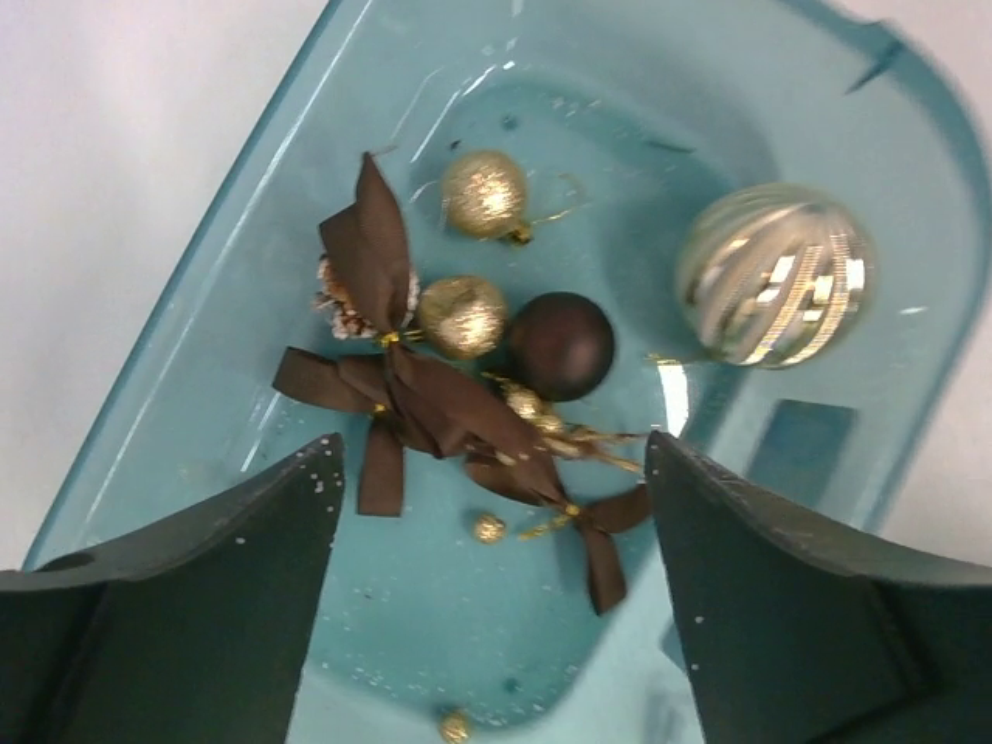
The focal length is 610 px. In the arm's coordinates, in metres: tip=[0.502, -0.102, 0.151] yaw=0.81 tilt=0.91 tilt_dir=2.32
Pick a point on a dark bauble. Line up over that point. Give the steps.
Dark bauble: at (563, 344)
Where the gripper would land: (479, 426)
Error right in the picture ≈ 0.034 m
Error up in the picture ≈ 0.032 m
Picture right, in the arm's axes = (cos(yaw), sin(yaw)) = (cos(0.81), sin(0.81)) = (0.689, 0.724)
Picture up, in the arm's axes = (-sin(yaw), cos(yaw)) = (-0.724, 0.689)
Move = error right * picture right + error up * picture up = 0.034 * (0.689, 0.724) + 0.032 * (-0.724, 0.689) = (0.000, 0.047) m
Goal = tip + move = (0.502, -0.102) + (0.000, 0.047) = (0.502, -0.055) m
Length of the move = sqrt(0.000^2 + 0.047^2) = 0.047 m
Lined up before moving (within 0.02 m)? 0.047 >= 0.02, so no
